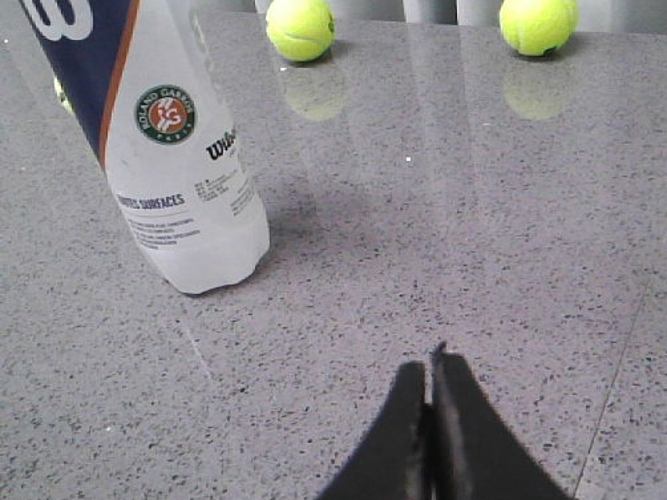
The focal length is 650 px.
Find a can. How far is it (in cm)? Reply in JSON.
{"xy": [120, 37], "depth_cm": 28.7}
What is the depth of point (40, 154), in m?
0.563
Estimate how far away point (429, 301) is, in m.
0.358
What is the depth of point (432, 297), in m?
0.361
